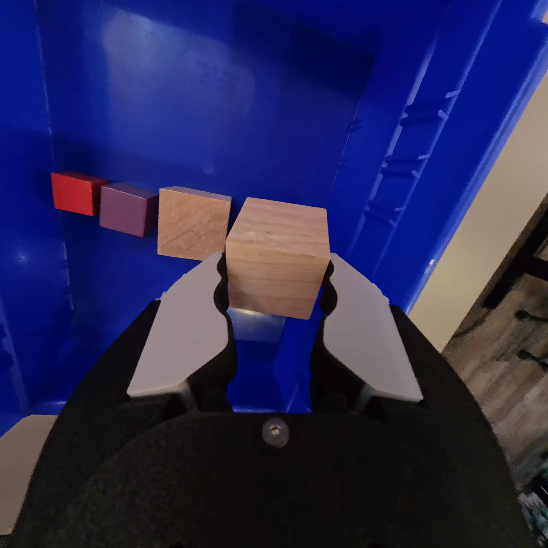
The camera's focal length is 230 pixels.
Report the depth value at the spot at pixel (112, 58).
It's roughly 13.0cm from the lens.
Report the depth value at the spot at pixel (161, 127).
It's roughly 14.6cm from the lens.
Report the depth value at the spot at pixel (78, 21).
It's roughly 12.1cm from the lens.
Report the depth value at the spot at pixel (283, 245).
It's roughly 11.3cm from the lens.
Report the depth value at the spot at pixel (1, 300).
It's roughly 12.6cm from the lens.
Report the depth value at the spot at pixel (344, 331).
It's roughly 7.8cm from the lens.
